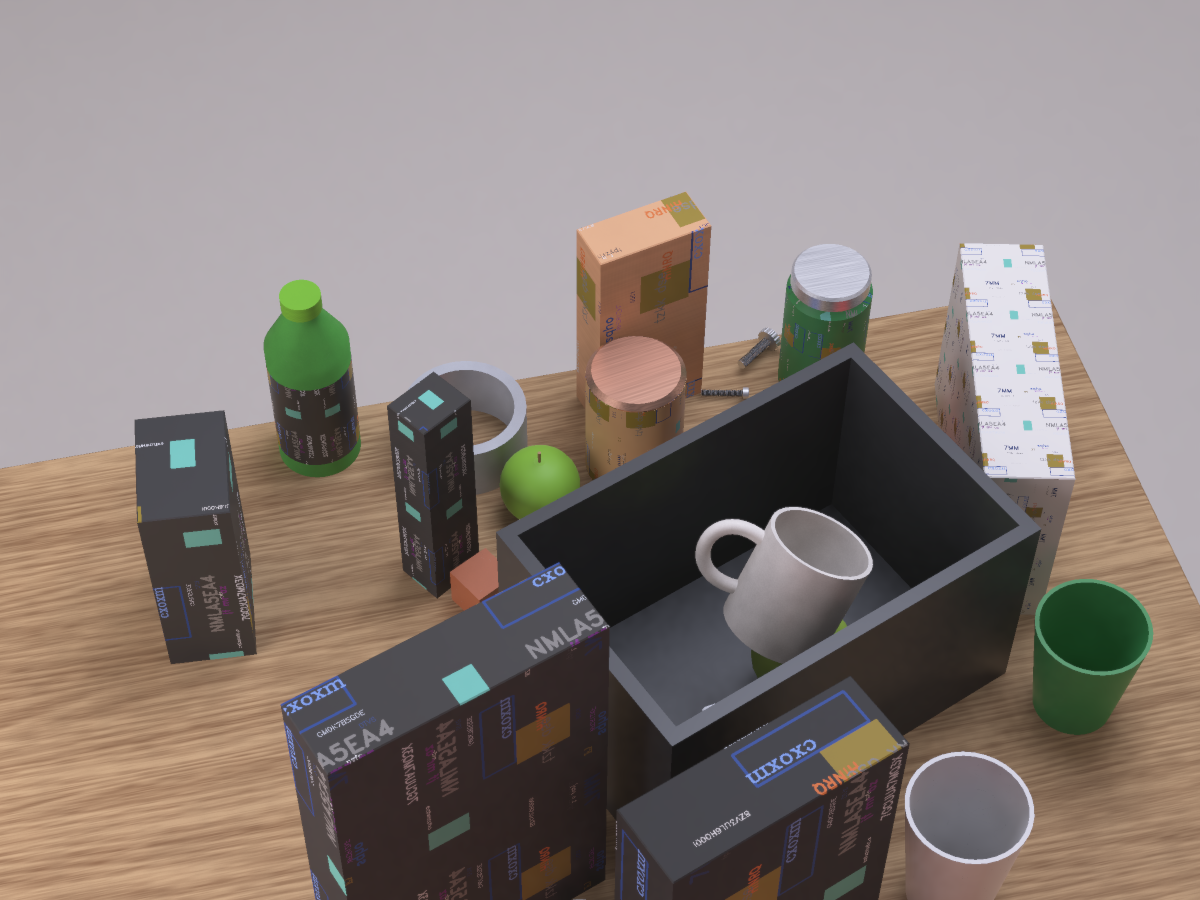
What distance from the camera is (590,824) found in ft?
4.949

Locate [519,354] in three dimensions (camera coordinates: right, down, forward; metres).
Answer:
(-0.095, -0.112, 2.768)

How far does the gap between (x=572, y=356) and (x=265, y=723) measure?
3.837 ft

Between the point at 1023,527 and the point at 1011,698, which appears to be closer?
the point at 1023,527

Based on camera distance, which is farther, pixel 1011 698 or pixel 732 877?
pixel 1011 698

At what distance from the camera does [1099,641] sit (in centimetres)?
165.7

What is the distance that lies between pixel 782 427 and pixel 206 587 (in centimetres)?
41.7

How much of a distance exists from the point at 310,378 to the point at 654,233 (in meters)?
0.271

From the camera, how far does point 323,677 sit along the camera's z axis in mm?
1680

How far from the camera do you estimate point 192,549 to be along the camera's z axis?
62.50 inches

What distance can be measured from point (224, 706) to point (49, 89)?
5.246 ft

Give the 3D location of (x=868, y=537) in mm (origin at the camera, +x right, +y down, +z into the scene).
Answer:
(200, 65, 1752)

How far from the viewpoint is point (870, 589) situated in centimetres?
172.9

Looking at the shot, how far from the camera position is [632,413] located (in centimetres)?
170.3

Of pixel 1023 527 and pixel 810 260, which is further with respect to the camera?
pixel 810 260

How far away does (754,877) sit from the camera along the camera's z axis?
1397 millimetres

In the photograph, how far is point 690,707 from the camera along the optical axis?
1663 millimetres
